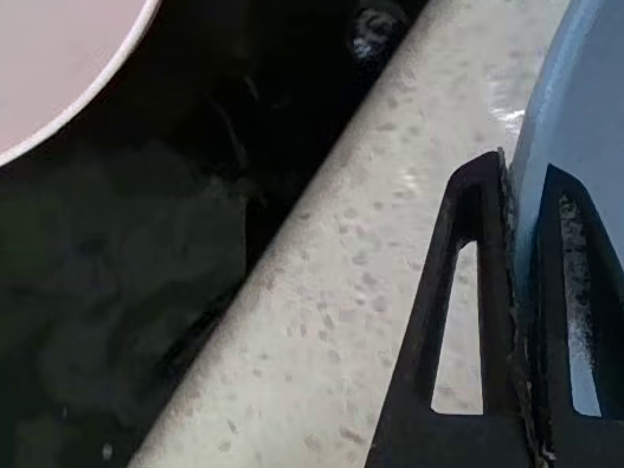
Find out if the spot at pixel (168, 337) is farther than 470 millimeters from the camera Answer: nope
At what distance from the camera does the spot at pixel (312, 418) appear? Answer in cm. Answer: 22 centimeters
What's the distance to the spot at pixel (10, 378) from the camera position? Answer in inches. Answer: 9 inches
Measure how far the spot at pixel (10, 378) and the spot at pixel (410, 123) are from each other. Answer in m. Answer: 0.13 meters
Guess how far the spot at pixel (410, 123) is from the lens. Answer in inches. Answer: 8 inches
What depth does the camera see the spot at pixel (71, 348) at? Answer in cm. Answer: 22 centimeters
